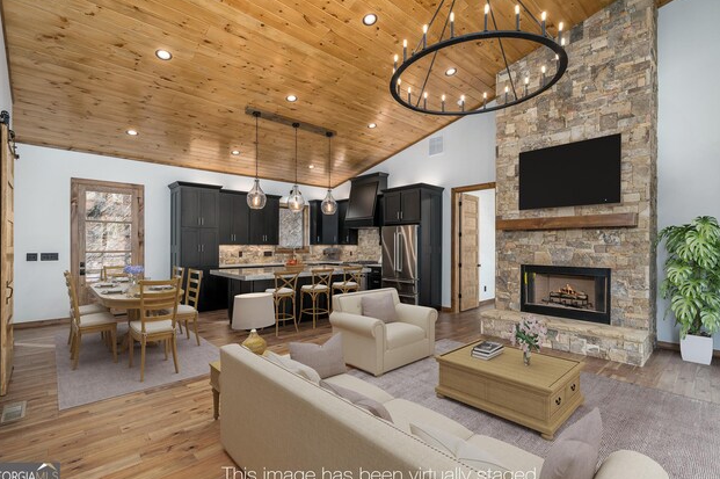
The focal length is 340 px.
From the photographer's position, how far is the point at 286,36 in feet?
13.0

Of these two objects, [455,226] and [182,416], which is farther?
[455,226]

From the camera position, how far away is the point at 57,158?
18.8 ft

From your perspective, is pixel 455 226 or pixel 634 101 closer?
pixel 634 101

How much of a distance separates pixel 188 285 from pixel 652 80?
6648 millimetres

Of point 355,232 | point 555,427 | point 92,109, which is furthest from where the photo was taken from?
point 355,232

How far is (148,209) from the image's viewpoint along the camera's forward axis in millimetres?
6681

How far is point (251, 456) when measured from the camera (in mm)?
1891

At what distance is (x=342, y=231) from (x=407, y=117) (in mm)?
3533

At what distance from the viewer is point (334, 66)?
4.66 m

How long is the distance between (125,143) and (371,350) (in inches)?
218

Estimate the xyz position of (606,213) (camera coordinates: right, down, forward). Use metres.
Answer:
(3.13, -0.32, 4.38)

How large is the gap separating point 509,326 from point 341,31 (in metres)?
4.47

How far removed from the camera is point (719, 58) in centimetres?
421

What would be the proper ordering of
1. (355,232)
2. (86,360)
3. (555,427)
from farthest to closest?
1. (355,232)
2. (86,360)
3. (555,427)

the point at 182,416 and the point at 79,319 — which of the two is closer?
the point at 182,416

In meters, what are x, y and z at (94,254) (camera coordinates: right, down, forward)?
(-4.77, 0.27, 6.12)

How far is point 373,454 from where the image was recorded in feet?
3.46

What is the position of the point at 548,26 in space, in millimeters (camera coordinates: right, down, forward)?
(2500, -2824, 4565)

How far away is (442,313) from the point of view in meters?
6.80

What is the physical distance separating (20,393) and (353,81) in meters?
5.17

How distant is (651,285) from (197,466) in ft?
16.9

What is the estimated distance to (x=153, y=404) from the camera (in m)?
2.98
